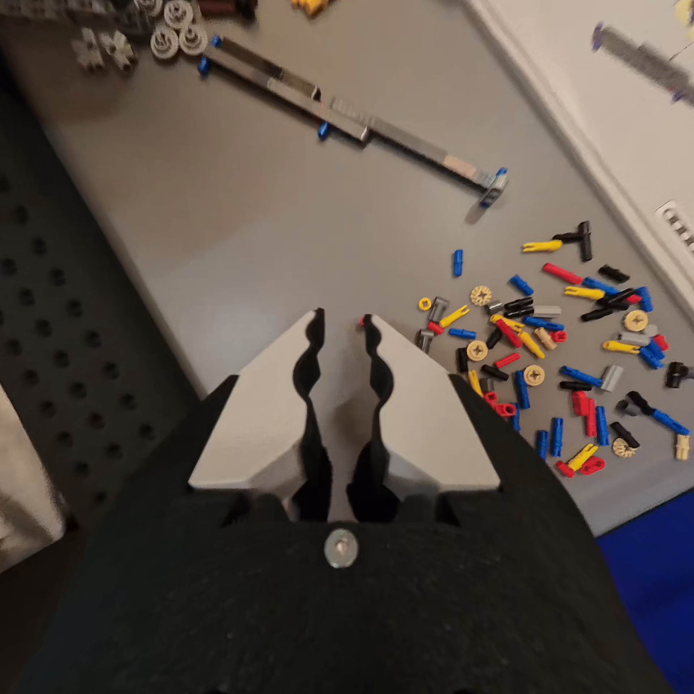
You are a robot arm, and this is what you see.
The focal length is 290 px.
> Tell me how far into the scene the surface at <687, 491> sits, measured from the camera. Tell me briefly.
Estimated at 18.4 centimeters.
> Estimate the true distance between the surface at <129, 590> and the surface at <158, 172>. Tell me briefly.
About 23.1 centimeters apart.
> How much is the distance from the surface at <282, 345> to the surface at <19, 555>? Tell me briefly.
They're about 29.0 centimeters apart.
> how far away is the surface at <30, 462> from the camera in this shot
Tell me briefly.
The camera is 20.7 centimeters from the surface at <30, 462>.
